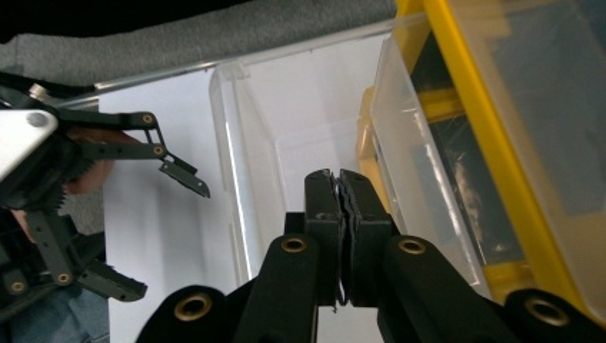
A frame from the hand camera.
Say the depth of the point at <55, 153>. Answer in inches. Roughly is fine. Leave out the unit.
7

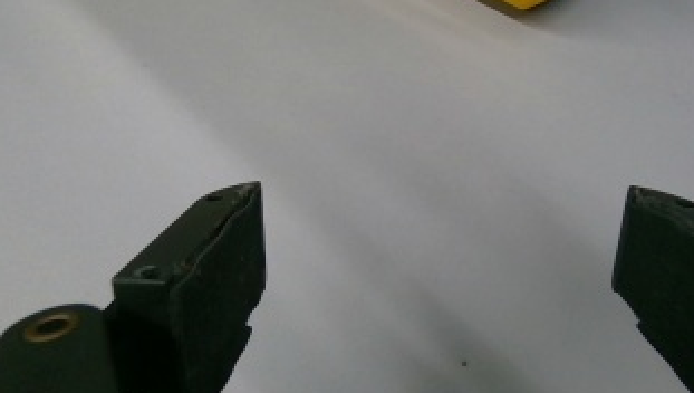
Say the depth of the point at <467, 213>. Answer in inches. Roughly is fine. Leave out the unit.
7

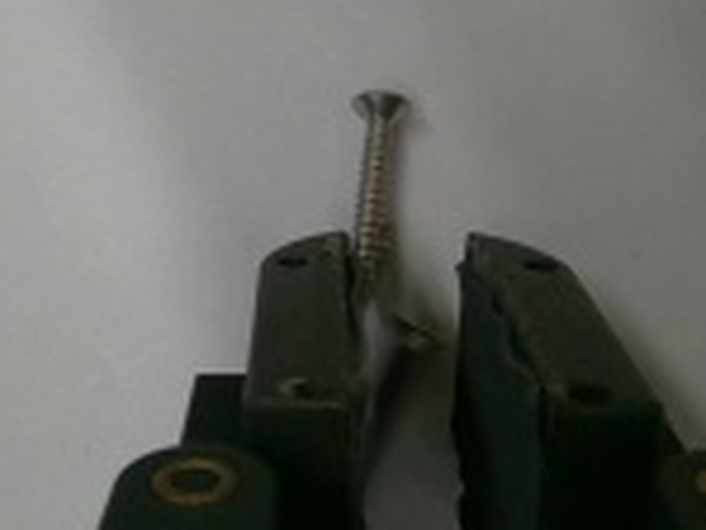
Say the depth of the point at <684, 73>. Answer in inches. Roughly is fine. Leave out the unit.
5

